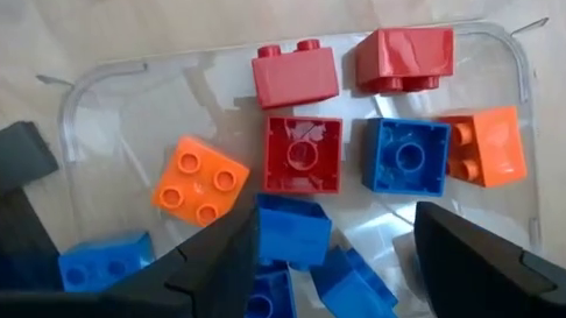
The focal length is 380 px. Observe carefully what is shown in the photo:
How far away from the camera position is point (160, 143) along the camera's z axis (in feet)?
0.590

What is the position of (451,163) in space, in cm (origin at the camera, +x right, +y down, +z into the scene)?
(8.0, 0.2, 17.4)

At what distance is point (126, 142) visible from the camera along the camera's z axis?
0.179 m

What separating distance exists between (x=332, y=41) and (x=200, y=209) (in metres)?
0.099

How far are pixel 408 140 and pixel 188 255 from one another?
0.120 m

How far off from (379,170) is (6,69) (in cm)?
17.2

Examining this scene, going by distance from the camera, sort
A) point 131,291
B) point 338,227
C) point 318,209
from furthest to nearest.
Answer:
point 338,227, point 318,209, point 131,291

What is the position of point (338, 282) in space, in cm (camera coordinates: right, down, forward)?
(2.3, 5.1, 15.5)

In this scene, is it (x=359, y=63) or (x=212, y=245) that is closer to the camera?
(x=212, y=245)

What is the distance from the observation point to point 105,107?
0.580ft

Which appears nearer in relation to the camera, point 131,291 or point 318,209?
point 131,291

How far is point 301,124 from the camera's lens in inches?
6.15

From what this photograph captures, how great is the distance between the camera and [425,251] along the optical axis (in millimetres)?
94

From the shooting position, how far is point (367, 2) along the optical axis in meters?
0.179

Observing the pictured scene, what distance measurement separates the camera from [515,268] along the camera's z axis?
0.065 m

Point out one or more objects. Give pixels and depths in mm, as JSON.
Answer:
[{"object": "blue block", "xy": [290, 228], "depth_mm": 151}]

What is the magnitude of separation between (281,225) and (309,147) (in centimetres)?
3.4

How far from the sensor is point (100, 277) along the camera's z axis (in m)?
0.161
